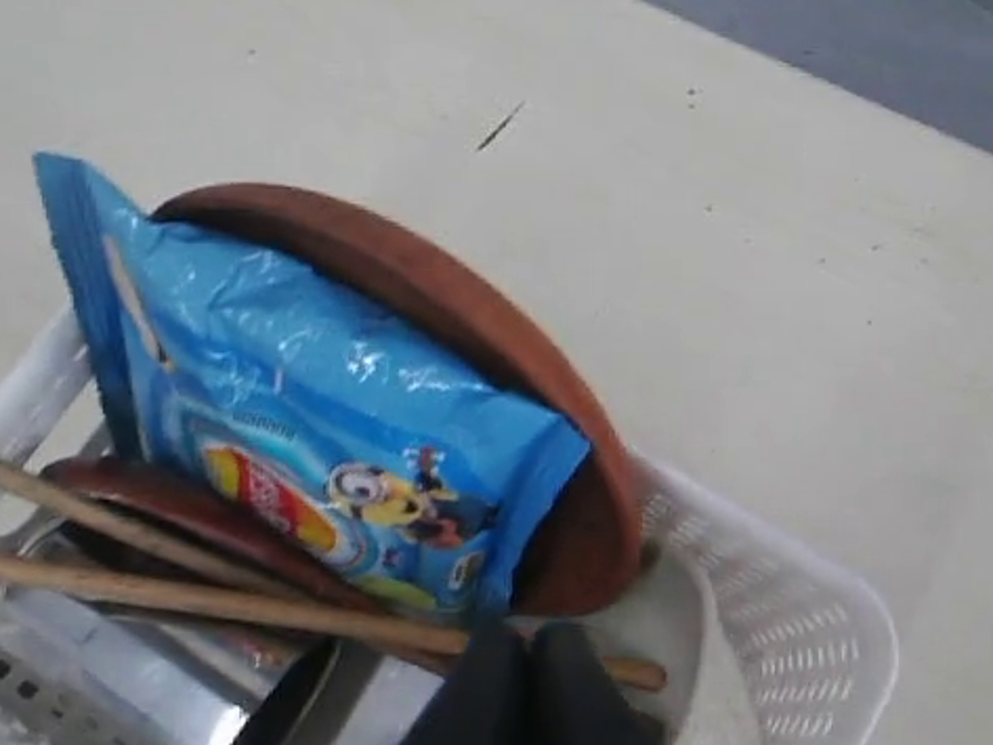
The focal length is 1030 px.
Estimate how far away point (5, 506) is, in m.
0.279
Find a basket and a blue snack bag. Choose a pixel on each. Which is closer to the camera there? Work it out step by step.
Basket: pixel (807, 628), depth ≈ 26.0 cm
Blue snack bag: pixel (257, 376), depth ≈ 22.7 cm
Compare the depths: 22.7 < 26.0
Answer: blue snack bag
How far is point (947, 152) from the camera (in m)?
0.357
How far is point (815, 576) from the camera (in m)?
0.236
